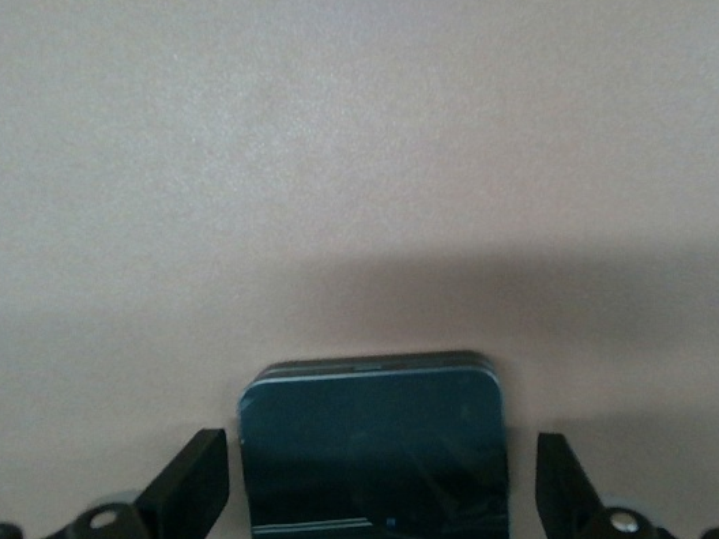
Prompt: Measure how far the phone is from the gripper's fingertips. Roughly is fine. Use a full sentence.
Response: The phone sits 2 cm from the gripper's fingertips.

